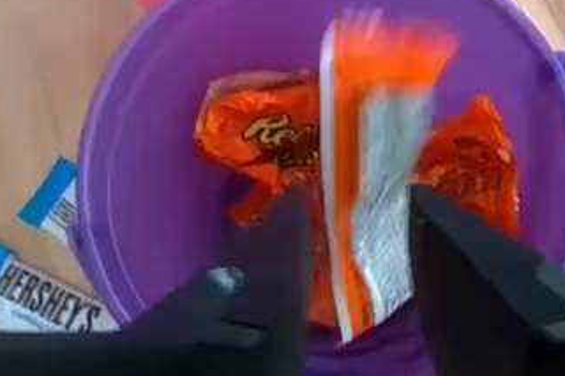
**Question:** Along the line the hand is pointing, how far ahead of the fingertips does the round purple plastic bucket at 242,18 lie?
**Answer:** It's 4.3 inches.

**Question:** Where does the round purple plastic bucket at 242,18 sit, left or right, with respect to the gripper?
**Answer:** That's left.

